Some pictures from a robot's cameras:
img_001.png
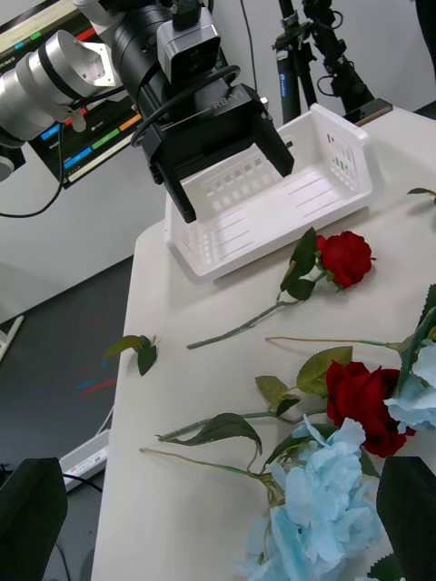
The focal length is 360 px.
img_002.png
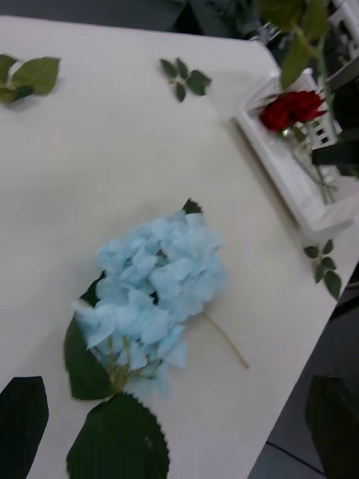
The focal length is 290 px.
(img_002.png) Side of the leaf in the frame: left.
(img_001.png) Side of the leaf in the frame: right.
